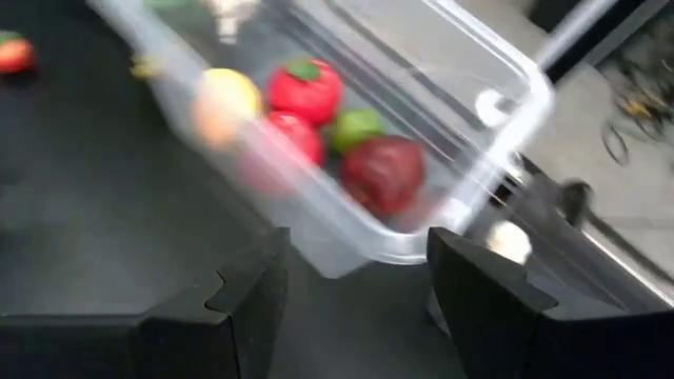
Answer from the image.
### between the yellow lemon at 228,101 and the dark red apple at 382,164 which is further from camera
the dark red apple

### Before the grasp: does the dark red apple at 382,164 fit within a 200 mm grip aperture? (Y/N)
Y

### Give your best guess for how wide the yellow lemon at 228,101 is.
3.0 cm

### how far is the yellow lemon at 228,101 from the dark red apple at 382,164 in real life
14.1 cm

